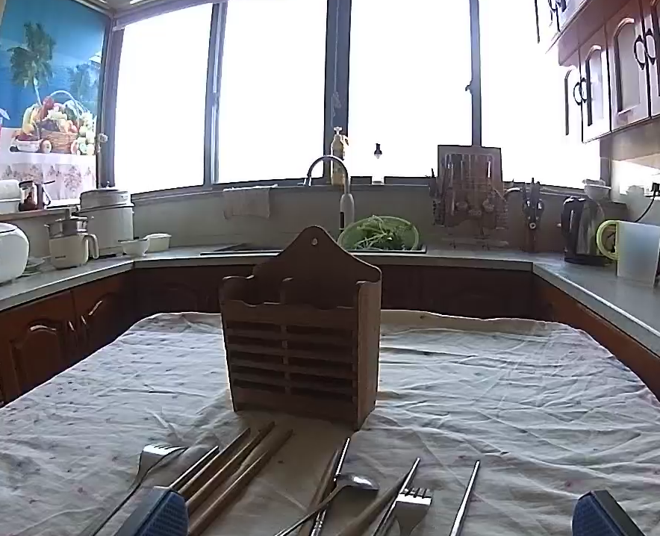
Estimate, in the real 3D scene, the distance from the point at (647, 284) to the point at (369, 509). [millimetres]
1038 mm.
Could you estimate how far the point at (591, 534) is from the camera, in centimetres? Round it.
8 cm.
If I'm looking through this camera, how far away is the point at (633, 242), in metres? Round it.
0.98 m.
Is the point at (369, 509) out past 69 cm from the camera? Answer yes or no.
No.
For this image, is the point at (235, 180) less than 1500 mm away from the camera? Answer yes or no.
No.
